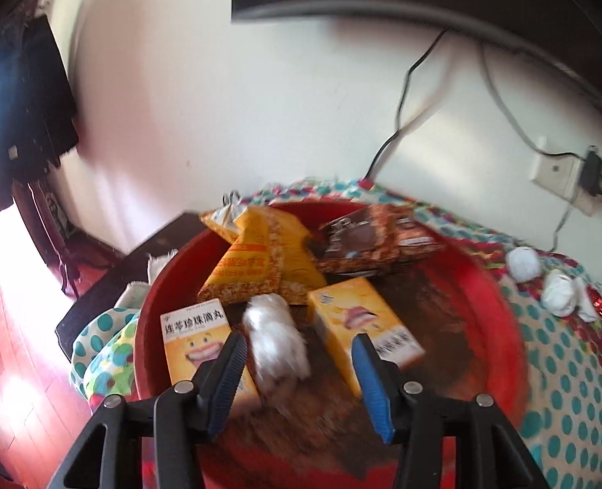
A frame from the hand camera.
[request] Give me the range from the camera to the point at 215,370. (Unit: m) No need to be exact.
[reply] About 0.08 m
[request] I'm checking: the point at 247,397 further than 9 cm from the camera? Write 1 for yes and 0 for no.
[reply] 1
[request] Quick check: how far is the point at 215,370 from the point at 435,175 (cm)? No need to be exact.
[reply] About 43 cm
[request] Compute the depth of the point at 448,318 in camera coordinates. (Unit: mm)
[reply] About 212 mm
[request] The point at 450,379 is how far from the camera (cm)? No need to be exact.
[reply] About 16 cm
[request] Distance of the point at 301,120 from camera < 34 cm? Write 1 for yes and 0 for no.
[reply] 0
